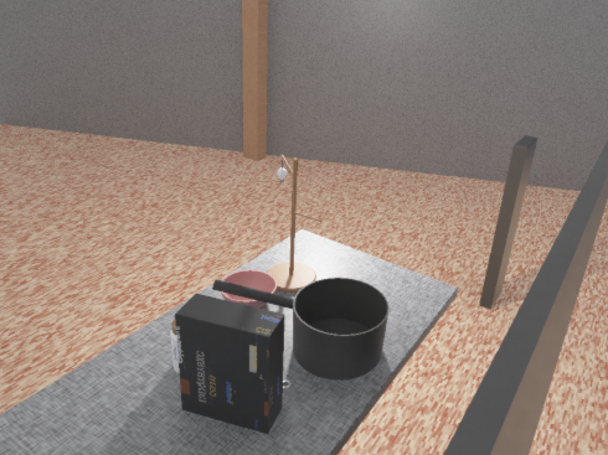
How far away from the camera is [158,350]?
3.731ft

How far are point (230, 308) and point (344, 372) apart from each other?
0.292 meters

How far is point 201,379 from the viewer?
3.100 ft

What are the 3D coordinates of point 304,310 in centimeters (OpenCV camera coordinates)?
(0.5, 18.8, 117.3)

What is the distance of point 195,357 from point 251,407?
129 mm

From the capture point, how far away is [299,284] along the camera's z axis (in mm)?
1329

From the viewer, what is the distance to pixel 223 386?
93.2 cm

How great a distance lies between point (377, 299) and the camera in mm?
1143

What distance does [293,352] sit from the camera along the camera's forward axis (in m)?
1.130

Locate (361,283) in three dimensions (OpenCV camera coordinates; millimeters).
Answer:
(132, 130, 1167)

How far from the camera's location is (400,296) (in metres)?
1.313

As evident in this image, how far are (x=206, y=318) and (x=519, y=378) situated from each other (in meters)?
0.654

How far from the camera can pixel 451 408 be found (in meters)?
2.141

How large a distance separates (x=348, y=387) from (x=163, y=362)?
37.4 cm

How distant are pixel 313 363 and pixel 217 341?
24.9 centimetres

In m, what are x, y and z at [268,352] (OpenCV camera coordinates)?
(-0.054, 0.204, 0.862)

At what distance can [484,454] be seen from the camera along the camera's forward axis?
0.839ft

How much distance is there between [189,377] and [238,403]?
0.098m
